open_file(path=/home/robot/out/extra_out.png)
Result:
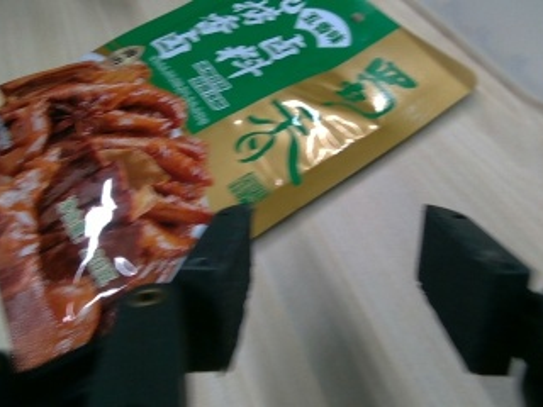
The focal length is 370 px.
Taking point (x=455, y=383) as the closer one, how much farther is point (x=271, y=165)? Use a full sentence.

Point (x=271, y=165) is farther from the camera than point (x=455, y=383) by 4.4 centimeters.

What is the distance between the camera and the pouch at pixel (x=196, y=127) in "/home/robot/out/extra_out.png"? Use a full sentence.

The depth of the pouch at pixel (x=196, y=127) in "/home/robot/out/extra_out.png" is 17.2 centimeters.

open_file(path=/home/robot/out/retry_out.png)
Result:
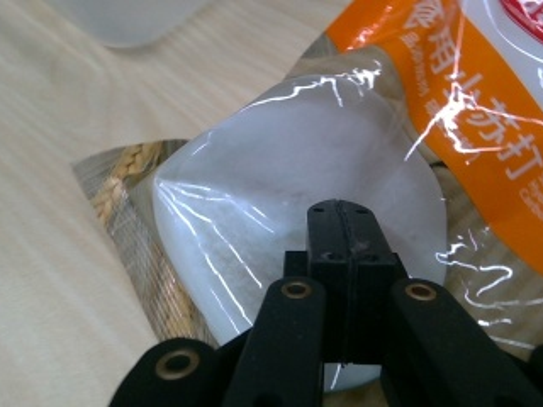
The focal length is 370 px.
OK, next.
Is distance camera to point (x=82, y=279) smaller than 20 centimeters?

Yes.

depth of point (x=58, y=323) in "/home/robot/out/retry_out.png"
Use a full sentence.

The picture puts point (x=58, y=323) in "/home/robot/out/retry_out.png" at a depth of 13.0 centimeters.

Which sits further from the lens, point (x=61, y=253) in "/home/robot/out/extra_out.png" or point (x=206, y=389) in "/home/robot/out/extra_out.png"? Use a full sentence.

From the camera's viewpoint, the farther of point (x=206, y=389) in "/home/robot/out/extra_out.png" and point (x=61, y=253) in "/home/robot/out/extra_out.png" is point (x=61, y=253) in "/home/robot/out/extra_out.png".

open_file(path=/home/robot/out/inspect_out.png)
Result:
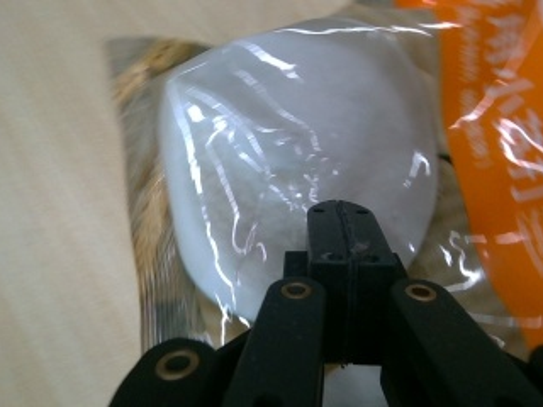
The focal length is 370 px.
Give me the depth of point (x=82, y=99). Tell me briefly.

The range from the camera to point (x=82, y=99) is 15.4 centimeters.

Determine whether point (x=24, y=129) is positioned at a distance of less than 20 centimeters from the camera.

Yes.

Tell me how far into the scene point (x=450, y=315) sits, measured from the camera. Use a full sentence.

The estimated depth of point (x=450, y=315) from the camera is 6.1 centimeters.

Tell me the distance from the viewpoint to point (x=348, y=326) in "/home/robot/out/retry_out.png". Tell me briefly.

Point (x=348, y=326) in "/home/robot/out/retry_out.png" lies at roughly 7.6 centimeters from the camera.

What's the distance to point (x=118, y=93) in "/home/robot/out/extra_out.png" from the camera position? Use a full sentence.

From where the picture was taken, point (x=118, y=93) in "/home/robot/out/extra_out.png" is about 18.9 centimeters away.

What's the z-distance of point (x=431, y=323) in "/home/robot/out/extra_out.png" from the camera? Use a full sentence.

By my estimate, point (x=431, y=323) in "/home/robot/out/extra_out.png" is 13.0 centimeters from the camera.

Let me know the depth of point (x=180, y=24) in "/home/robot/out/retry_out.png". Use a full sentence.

Looking through the camera, point (x=180, y=24) in "/home/robot/out/retry_out.png" is about 18.7 centimeters away.

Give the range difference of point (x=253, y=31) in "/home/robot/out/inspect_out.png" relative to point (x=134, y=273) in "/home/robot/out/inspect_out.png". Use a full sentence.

The front-to-back separation from point (x=134, y=273) in "/home/robot/out/inspect_out.png" back to point (x=253, y=31) in "/home/robot/out/inspect_out.png" is 3.5 centimeters.

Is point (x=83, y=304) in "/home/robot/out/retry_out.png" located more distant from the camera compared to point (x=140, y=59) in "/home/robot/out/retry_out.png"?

No.

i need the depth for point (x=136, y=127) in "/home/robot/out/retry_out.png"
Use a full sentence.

The estimated depth of point (x=136, y=127) in "/home/robot/out/retry_out.png" from the camera is 16.2 centimeters.

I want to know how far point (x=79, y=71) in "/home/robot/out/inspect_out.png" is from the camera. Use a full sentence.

By my estimate, point (x=79, y=71) in "/home/robot/out/inspect_out.png" is 15.8 centimeters from the camera.

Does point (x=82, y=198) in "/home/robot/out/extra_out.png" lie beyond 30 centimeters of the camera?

No.

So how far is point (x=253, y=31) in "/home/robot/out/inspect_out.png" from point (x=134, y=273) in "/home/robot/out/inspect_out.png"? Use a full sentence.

A straight line from point (x=253, y=31) in "/home/robot/out/inspect_out.png" to point (x=134, y=273) in "/home/robot/out/inspect_out.png" would be 11.0 centimeters long.

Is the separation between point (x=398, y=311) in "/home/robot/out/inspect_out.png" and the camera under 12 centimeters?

Yes.

